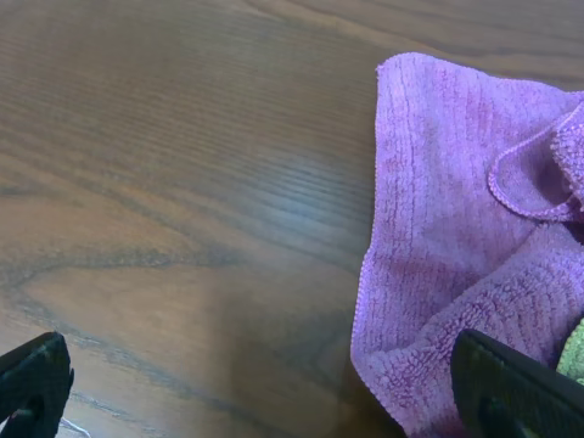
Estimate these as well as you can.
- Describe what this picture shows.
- A crumpled purple cloth lies on a dark brown wooden surface, with a bit of green fabric at the right edge and black gripper fingers at the lower corners.
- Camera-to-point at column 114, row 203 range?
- 0.197m
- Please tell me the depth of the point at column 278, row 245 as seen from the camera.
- 0.200m
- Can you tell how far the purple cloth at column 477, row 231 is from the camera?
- 0.214m
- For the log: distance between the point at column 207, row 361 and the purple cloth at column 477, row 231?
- 0.151m
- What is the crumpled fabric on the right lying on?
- A wooden surface
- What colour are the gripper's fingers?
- The gripper's fingers are black.
